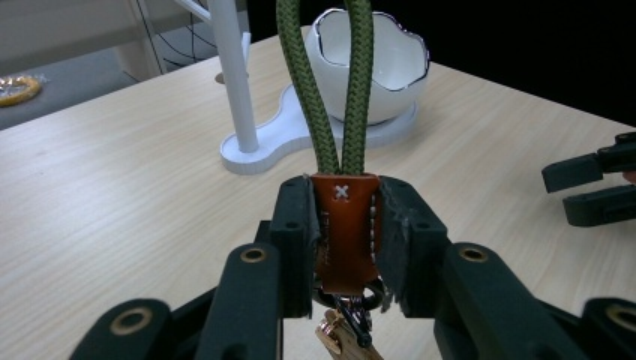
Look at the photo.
Question: What's the distance from my viewpoint to point (311, 254)?
Answer: 7.2cm

Question: How far into the scene is the metal clasp located at (354, 323), counting from the camera?
Answer: 9.5cm

Question: How far away from the viewer does point (239, 62) sit?
Answer: 27.0cm

